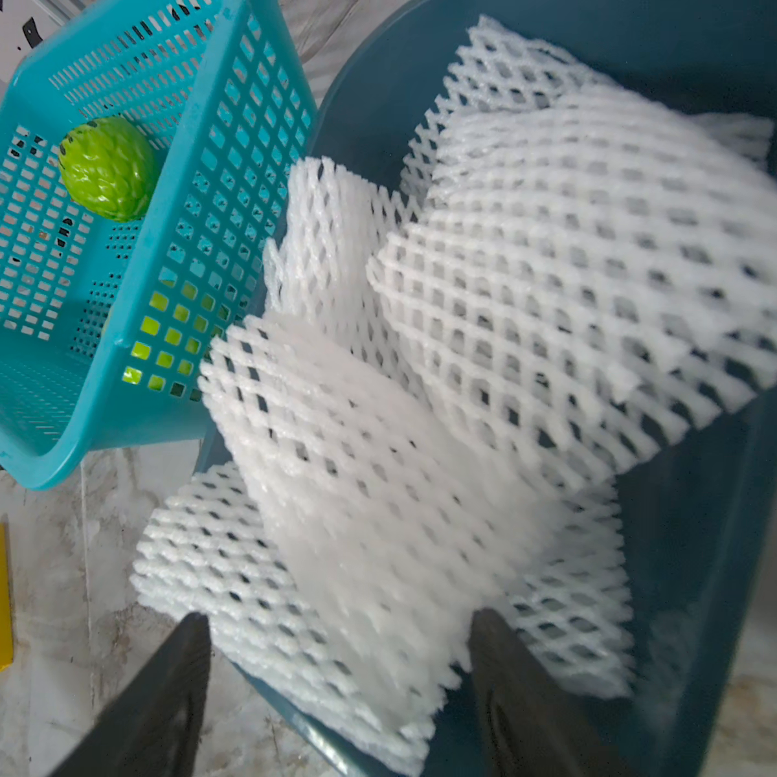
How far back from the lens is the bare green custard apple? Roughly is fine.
34 cm
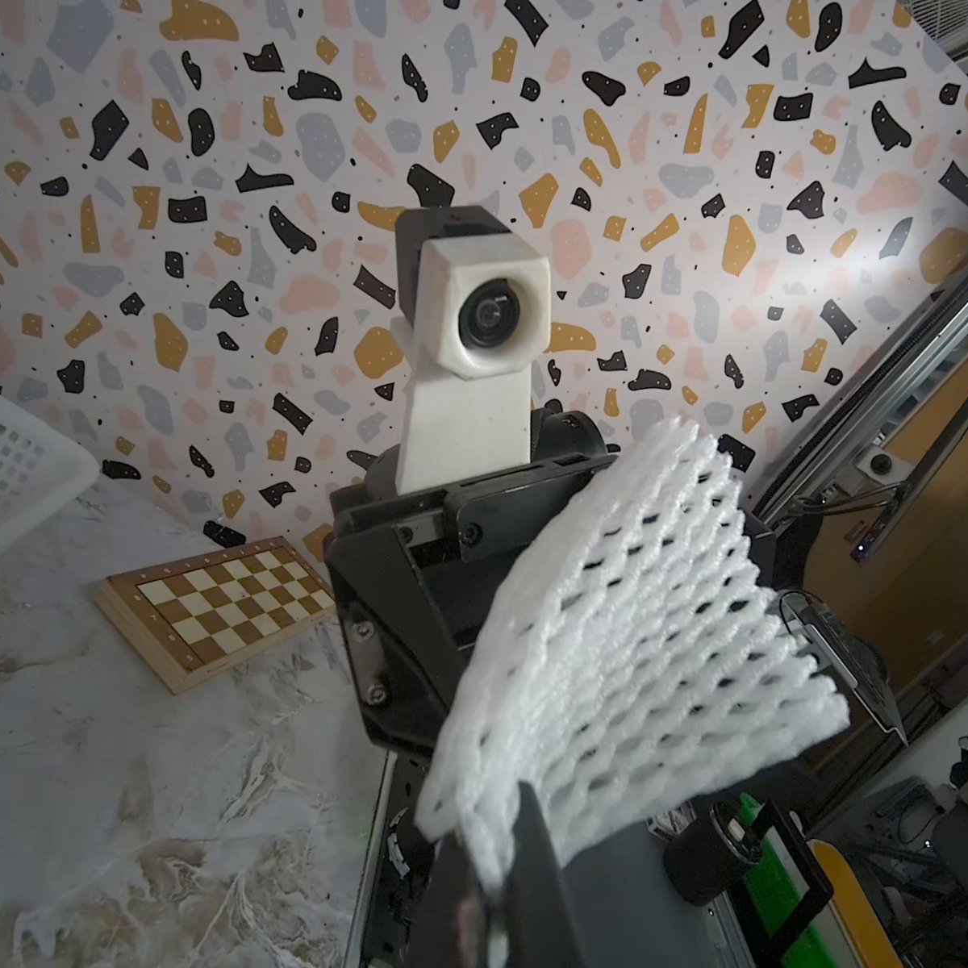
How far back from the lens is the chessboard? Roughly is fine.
54 cm
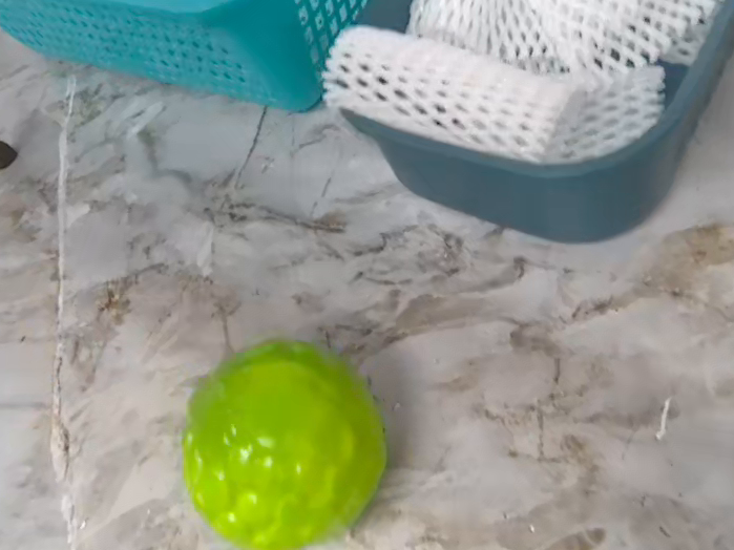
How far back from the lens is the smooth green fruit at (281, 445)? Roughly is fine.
24 cm
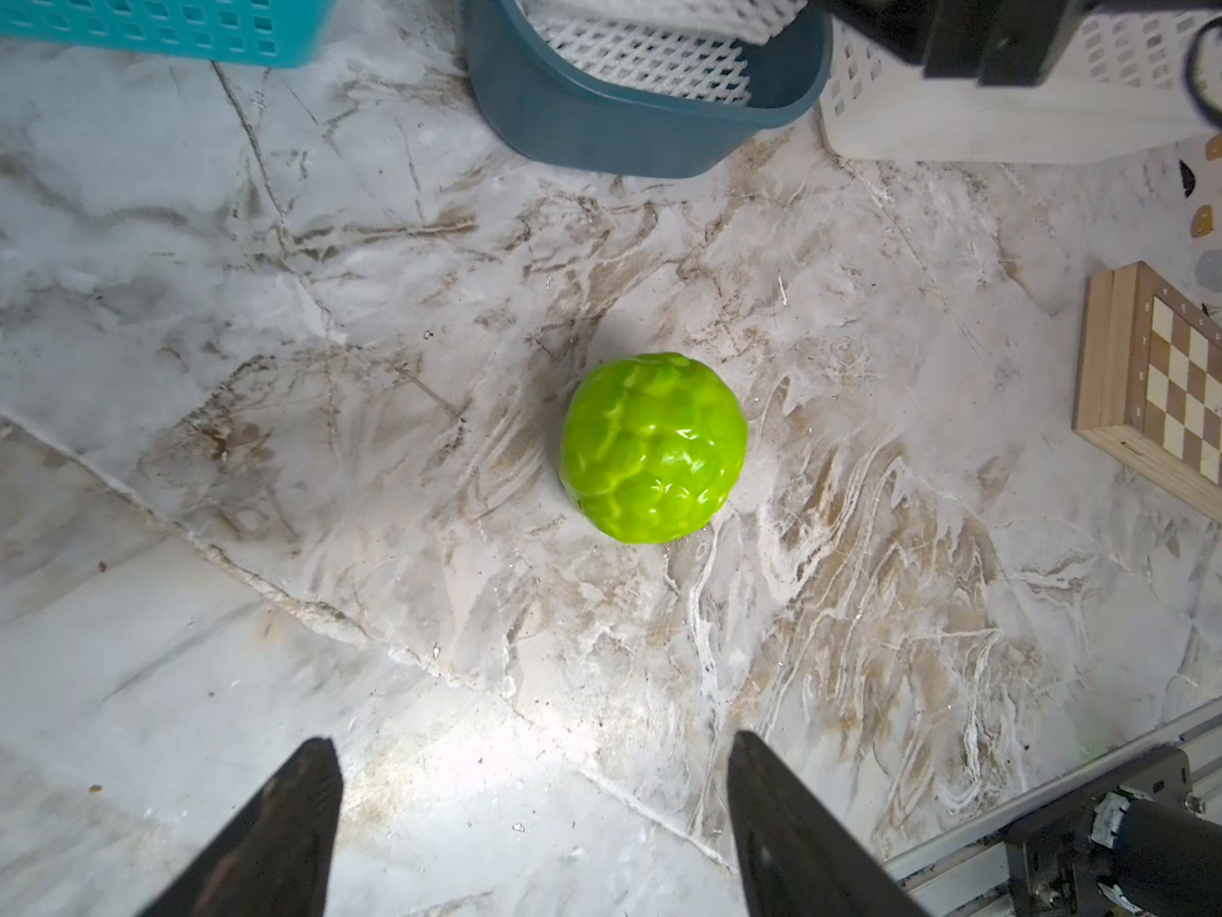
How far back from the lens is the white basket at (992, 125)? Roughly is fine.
28 cm
